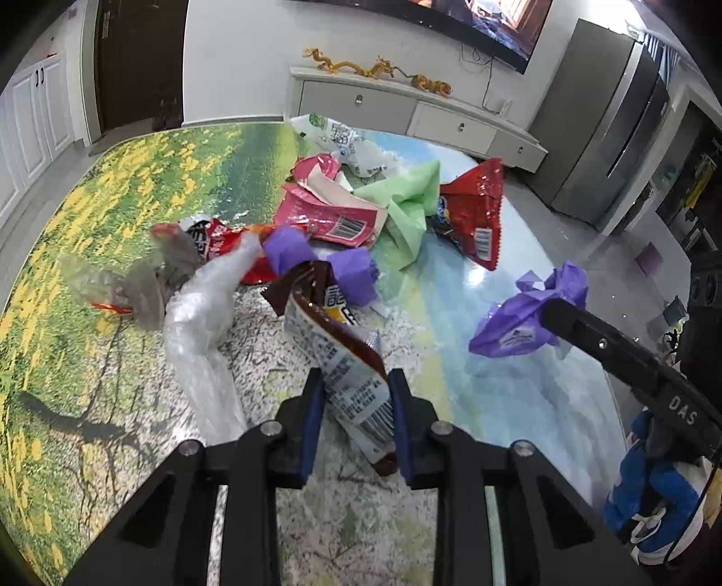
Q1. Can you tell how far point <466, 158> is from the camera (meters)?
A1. Around 0.376 m.

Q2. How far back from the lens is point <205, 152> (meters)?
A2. Around 0.245 m.

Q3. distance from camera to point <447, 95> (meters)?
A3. Around 1.199 m.

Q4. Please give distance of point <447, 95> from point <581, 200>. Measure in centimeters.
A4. Around 135.7 cm.

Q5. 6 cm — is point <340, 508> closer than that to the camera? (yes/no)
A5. No.

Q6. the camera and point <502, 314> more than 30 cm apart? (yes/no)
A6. No.

